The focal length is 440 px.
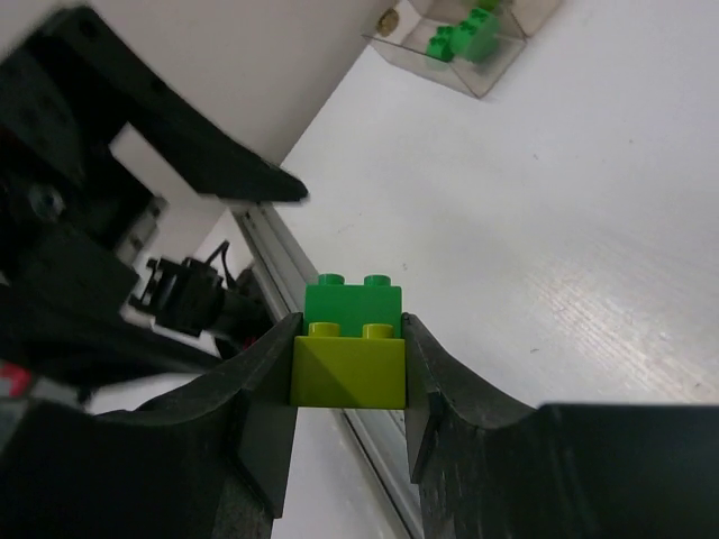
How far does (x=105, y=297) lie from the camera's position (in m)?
0.207

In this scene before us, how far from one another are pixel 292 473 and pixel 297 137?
1.840 ft

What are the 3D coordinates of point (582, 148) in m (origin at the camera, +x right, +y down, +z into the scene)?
(0.177, -0.098, 0.365)

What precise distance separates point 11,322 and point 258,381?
11.9 centimetres

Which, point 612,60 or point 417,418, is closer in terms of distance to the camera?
point 417,418

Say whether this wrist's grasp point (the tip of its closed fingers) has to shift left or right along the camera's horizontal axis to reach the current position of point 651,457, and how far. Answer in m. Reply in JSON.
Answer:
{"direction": "right", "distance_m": 0.026}

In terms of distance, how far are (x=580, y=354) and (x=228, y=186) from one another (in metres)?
0.250

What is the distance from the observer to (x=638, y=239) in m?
0.305

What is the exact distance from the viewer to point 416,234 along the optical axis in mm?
460

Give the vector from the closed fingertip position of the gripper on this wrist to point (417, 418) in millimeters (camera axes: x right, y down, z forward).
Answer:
(16, 13, -57)

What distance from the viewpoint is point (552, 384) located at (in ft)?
1.002

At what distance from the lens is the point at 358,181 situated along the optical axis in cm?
57.0

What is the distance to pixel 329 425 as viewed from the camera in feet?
1.398

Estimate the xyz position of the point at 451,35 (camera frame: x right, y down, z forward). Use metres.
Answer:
(0.093, -0.263, 0.499)

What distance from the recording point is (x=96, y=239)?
0.712 ft

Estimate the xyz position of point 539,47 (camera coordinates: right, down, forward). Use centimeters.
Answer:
(17.4, -22.4, 44.6)

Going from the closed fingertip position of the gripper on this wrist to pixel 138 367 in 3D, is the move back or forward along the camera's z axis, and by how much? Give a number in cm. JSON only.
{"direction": "forward", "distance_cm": 3.1}

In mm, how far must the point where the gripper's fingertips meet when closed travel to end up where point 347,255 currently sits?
377

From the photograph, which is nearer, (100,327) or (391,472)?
(100,327)

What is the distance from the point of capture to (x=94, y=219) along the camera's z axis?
0.710ft

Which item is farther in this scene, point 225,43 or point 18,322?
point 225,43

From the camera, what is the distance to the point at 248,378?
0.289ft

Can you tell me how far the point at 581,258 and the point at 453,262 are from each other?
0.379 feet

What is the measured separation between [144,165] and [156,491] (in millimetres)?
759

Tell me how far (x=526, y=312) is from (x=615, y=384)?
0.267 ft

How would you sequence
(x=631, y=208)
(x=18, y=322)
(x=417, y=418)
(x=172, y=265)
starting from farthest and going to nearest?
(x=172, y=265), (x=631, y=208), (x=18, y=322), (x=417, y=418)

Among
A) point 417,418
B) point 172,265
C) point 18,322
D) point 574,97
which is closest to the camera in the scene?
point 417,418
